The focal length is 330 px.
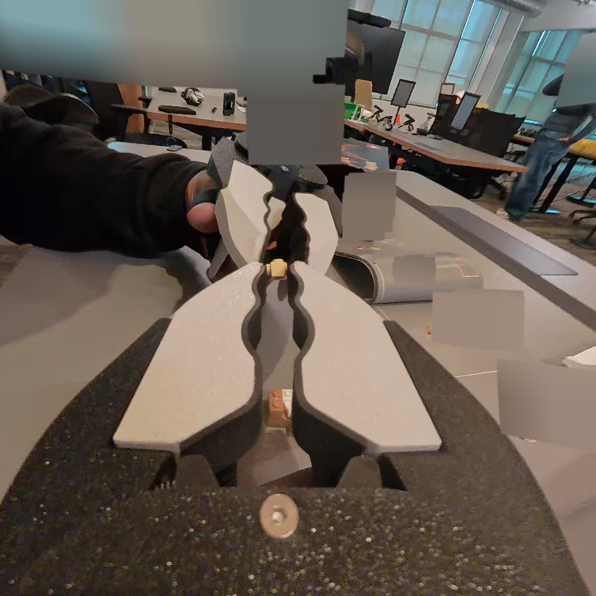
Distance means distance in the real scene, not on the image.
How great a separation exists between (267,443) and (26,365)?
16.0 centimetres

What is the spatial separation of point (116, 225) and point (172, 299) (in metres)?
0.09

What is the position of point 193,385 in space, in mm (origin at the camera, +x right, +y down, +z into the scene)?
(-24, 20, 74)

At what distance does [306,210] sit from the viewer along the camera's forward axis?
201mm

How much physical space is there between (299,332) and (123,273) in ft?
0.84

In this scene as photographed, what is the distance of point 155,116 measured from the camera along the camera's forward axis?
1.57m

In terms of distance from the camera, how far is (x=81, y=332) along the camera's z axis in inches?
9.04

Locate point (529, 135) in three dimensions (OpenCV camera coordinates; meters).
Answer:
(2.975, -2.132, 4.407)

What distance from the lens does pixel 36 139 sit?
292mm

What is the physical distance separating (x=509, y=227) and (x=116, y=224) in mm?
660

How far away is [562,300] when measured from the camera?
0.42m

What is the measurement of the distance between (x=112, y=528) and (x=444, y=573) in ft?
0.15

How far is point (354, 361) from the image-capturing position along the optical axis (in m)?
0.08

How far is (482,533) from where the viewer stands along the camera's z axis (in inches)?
2.15

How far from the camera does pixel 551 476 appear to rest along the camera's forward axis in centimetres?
21.3

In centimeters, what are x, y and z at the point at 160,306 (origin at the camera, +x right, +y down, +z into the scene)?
(-11.7, 0.6, 26.8)

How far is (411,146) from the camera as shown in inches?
96.38
